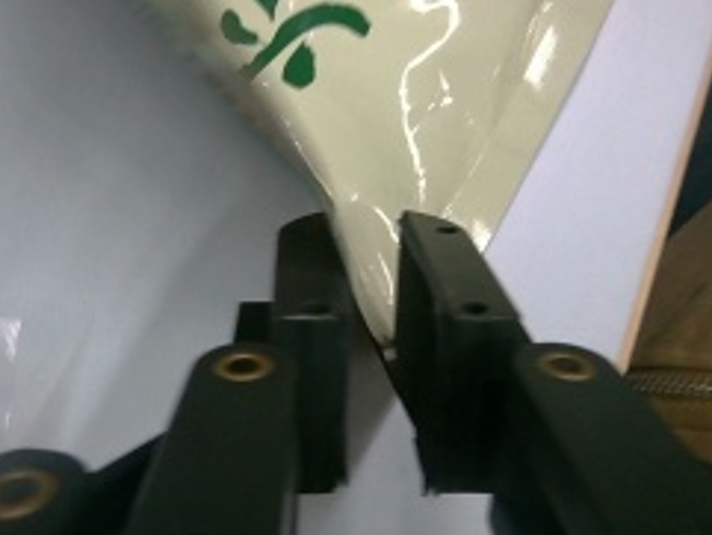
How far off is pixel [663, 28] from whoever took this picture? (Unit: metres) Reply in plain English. About 0.162 m.
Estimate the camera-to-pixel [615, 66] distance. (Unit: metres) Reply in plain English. About 0.154 m.
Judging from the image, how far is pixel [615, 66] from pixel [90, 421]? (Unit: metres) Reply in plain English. Best guess: 0.136 m.
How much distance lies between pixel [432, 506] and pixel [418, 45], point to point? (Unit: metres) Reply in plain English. I get 0.088 m.
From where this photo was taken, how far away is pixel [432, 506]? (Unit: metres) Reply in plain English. That's 0.115 m.
